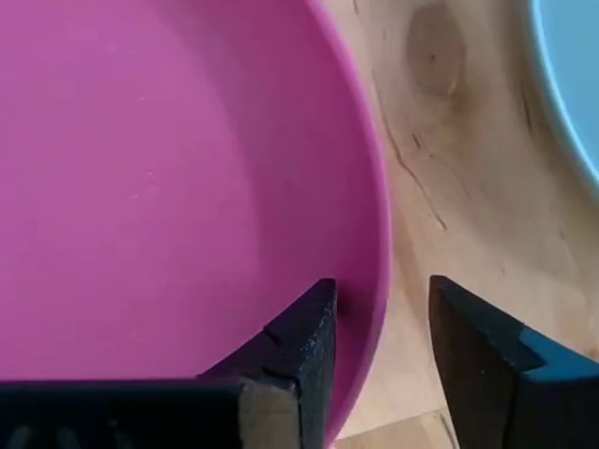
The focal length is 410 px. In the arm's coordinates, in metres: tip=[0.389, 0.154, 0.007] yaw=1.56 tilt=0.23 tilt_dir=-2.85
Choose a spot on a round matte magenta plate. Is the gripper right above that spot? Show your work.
Round matte magenta plate: at (160, 176)
Where the gripper would land: (383, 293)
Error right in the picture: about -0.064 m
Error up in the picture: about 0.031 m
Picture right, in the arm's axes = (cos(yaw), sin(yaw)) = (cos(1.56), sin(1.56)) = (0.011, 1.000)
Picture up, in the arm's axes = (-sin(yaw), cos(yaw)) = (-1.000, 0.011)
Move = error right * picture right + error up * picture up = -0.064 * (0.011, 1.000) + 0.031 * (-1.000, 0.011) = (-0.032, -0.064) m
Goal = tip + move = (0.389, 0.154) + (-0.032, -0.064) = (0.357, 0.090) m
Length of the move = sqrt((-0.032)^2 + (-0.064)^2) = 0.072 m
Lined up (within 0.02 m)? 0.072 >= 0.02, so no
